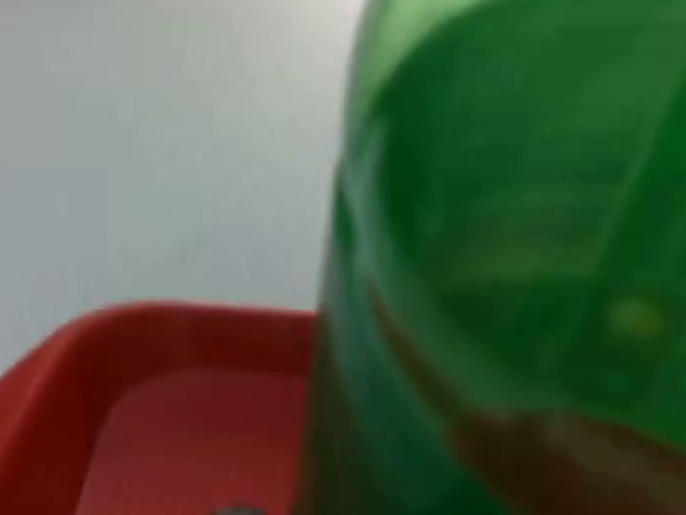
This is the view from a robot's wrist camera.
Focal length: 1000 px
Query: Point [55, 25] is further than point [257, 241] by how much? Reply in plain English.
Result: by 3.0 inches
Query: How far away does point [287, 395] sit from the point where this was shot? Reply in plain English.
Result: Somewhere near 9.3 inches.
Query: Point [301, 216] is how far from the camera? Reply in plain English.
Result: I'd estimate 11.2 inches.
